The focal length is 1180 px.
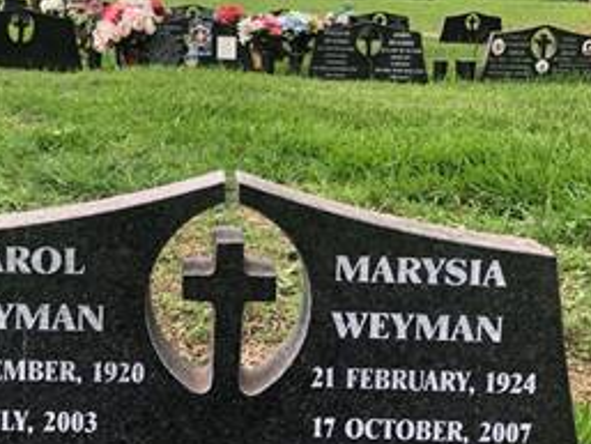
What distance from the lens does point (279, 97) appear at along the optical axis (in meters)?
8.18

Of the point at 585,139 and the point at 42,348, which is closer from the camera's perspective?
the point at 42,348

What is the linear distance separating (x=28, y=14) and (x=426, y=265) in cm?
992

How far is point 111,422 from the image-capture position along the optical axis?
194 centimetres

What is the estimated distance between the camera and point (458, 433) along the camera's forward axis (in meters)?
1.98

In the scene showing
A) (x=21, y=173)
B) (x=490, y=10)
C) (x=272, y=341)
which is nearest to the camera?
(x=272, y=341)

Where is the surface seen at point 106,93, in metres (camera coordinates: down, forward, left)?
(-0.88, 7.93, 1.28)

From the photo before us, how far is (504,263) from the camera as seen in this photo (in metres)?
1.95

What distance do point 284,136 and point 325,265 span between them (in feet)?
13.0

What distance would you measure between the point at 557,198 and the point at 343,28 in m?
7.65

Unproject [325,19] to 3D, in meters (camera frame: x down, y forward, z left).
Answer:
(-2.17, 12.56, -0.32)

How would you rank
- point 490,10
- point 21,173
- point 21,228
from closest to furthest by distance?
1. point 21,228
2. point 21,173
3. point 490,10

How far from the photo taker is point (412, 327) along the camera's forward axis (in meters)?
1.95

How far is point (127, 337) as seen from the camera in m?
1.92

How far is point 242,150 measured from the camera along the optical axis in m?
5.60

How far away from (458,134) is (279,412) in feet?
13.8

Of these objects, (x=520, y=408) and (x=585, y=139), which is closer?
(x=520, y=408)

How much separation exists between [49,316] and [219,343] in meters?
0.28

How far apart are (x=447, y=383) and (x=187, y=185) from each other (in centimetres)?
54

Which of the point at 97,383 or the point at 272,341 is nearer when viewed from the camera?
the point at 97,383

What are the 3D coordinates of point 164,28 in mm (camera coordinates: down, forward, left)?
(-1975, 11931, 1341)

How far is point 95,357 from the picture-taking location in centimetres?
192

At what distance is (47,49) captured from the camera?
1114 centimetres
